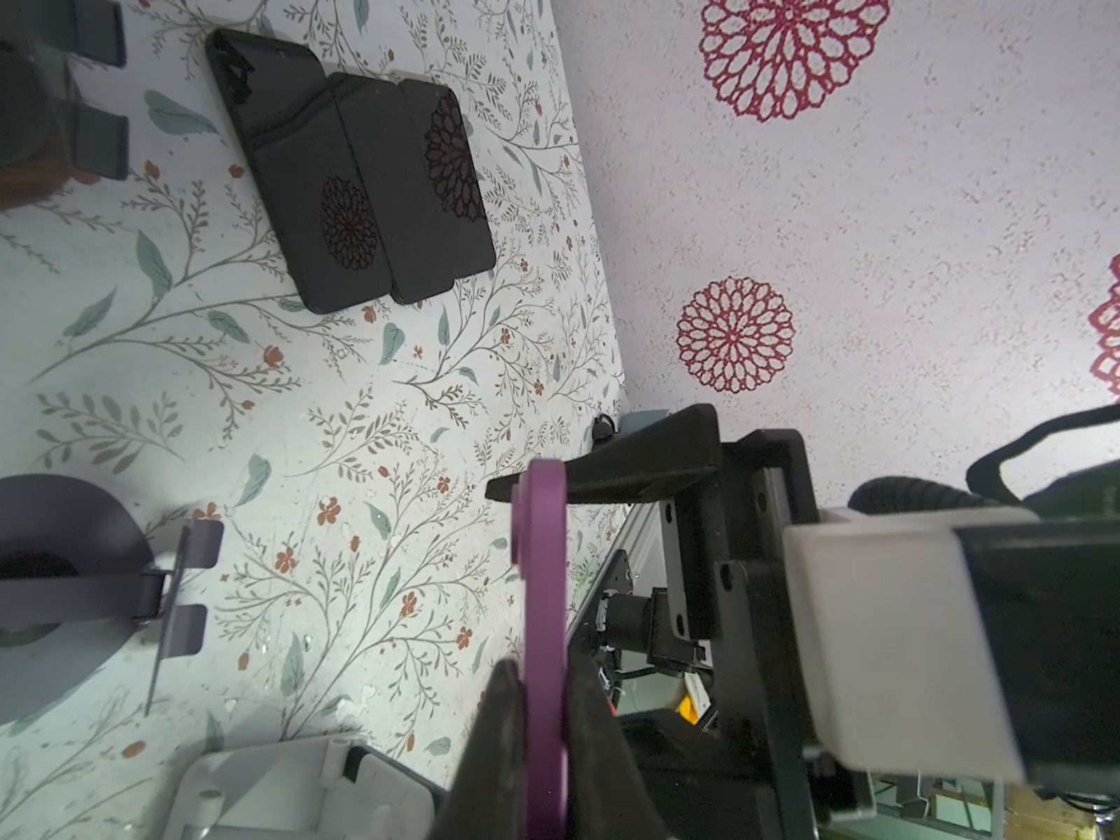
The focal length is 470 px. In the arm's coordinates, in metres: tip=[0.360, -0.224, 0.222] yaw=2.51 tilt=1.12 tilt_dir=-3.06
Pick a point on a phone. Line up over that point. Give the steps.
Phone: pixel (273, 85)
Spot straight below the gripper: (543, 687)
Error right in the image ≈ 0.038 m (as if seen from straight overhead; perspective puts the point's pixel left of the landing spot)
Error up in the image ≈ 0.261 m
Image right, in the arm's axes = (cos(yaw), sin(yaw)) = (cos(2.51), sin(2.51)) = (-0.807, 0.590)
Image up, in the arm's axes = (-sin(yaw), cos(yaw)) = (-0.590, -0.807)
Move = error right × image right + error up × image up = 0.038 × (-0.807, 0.590) + 0.261 × (-0.590, -0.807) = (-0.185, -0.188) m
Goal = tip + move = (0.360, -0.224) + (-0.185, -0.188) = (0.175, -0.412) m
Length of the move = √((-0.185)² + (-0.188)²) = 0.264 m
Lined up before moving (within 0.02 m)? 0.264 ≥ 0.02, so no
